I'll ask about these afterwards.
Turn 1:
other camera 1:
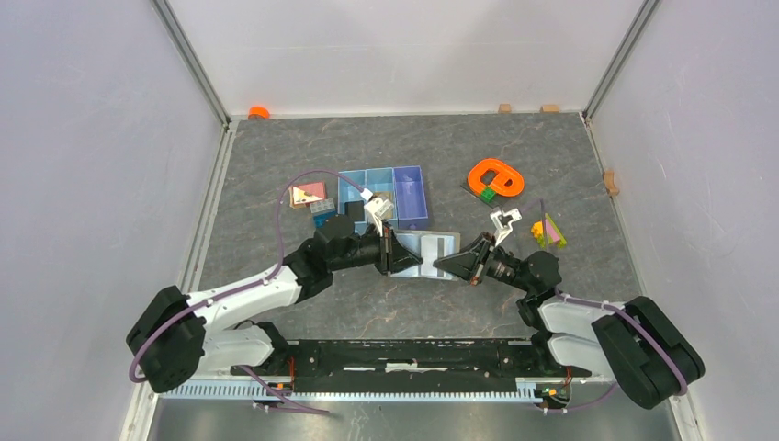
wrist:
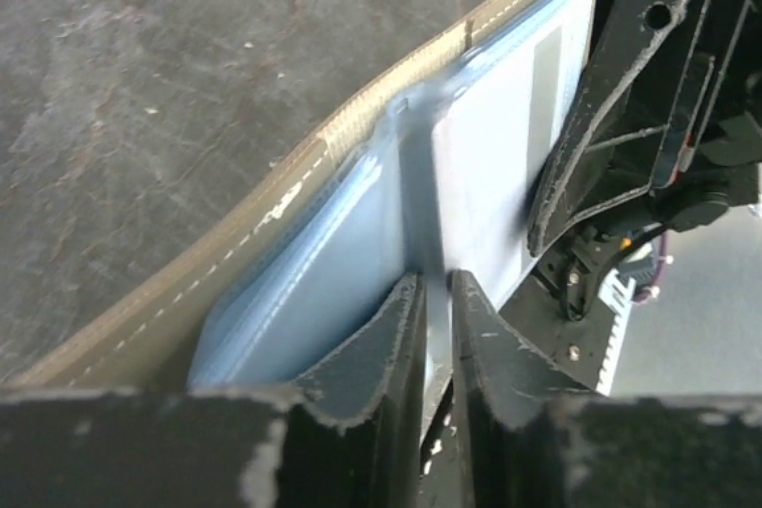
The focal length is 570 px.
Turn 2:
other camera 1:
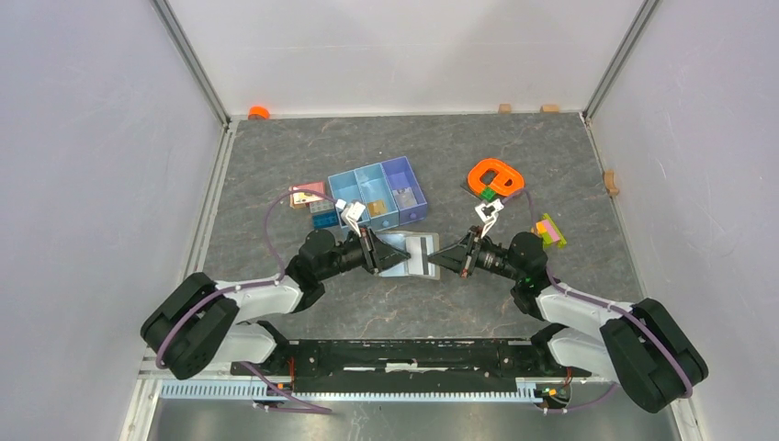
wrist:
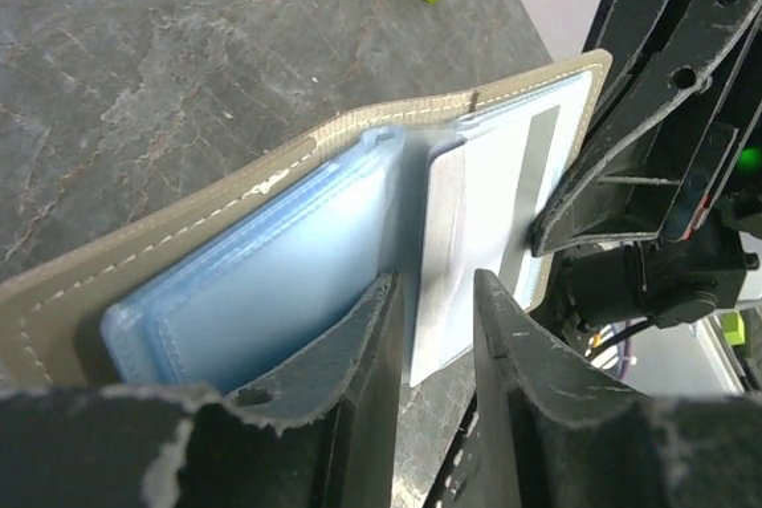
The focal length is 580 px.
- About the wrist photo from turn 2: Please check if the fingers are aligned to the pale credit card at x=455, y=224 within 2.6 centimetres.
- yes
